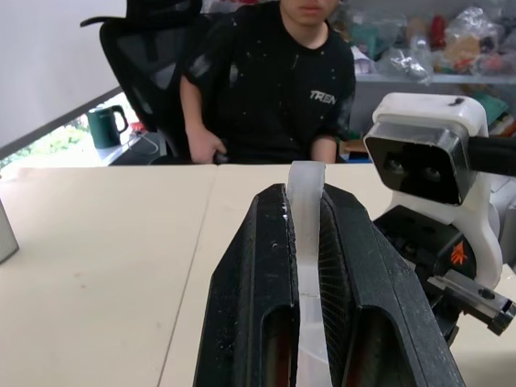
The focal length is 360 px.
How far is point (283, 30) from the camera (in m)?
0.90
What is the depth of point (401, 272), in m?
0.07
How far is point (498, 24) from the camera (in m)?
1.45
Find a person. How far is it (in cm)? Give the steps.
Location: (291, 66)
Endpoints: (192, 56), (352, 55)
Span in the image = sqrt((352 - 192)^2 + (56 - 55)^2) = 160 px
Real span ≈ 42.0 cm
Depth = focal length * real span / span in the image = 360 * 42.0 / 160 = 94.5 cm
